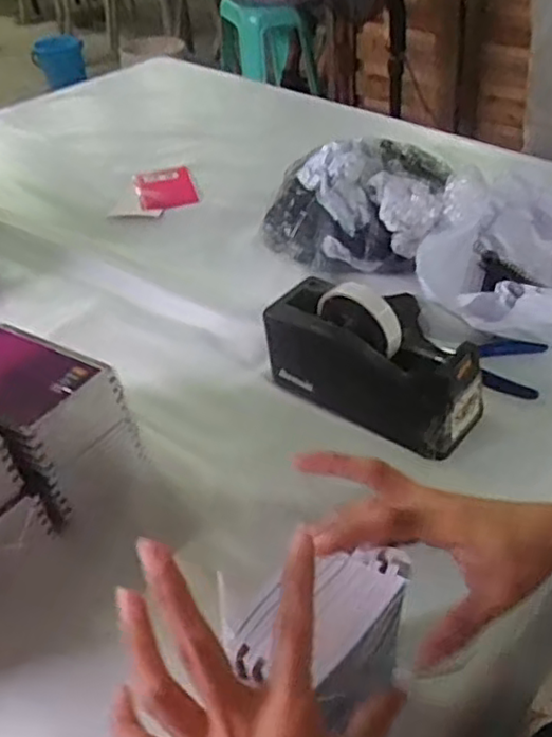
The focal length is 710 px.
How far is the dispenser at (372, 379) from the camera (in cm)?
65.5
